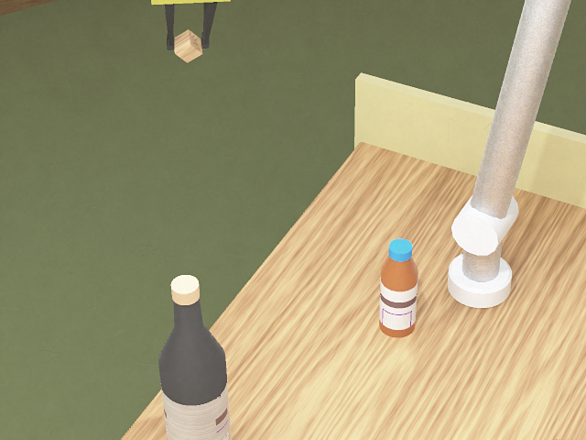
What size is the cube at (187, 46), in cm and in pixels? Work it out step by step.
Real size ≈ 3.9 cm
Opposite edges: (180, 34), (195, 58)
Size in the image = sqrt((195 - 180)^2 + (58 - 34)^2) = 28 px
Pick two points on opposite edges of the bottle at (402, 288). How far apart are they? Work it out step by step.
Real size ≈ 4.8 cm
Opposite edges: (380, 287), (416, 289)
Size in the image = sqrt((416 - 380)^2 + (289 - 287)^2) = 36 px
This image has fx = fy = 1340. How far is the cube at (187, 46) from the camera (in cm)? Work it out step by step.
Depth = focal length * real size / size in the image = 1340 * 3.9 / 28 = 186.6 cm
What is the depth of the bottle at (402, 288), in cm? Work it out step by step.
Depth = focal length * real size / size in the image = 1340 * 4.8 / 36 = 178.7 cm
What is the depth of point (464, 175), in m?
2.059
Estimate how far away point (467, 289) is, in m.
1.818
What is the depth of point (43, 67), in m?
3.721
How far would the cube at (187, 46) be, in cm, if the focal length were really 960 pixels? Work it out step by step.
Depth = focal length * real size / size in the image = 960 * 3.9 / 28 = 133.7 cm
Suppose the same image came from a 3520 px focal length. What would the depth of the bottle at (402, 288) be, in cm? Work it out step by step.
Depth = focal length * real size / size in the image = 3520 * 4.8 / 36 = 469.3 cm
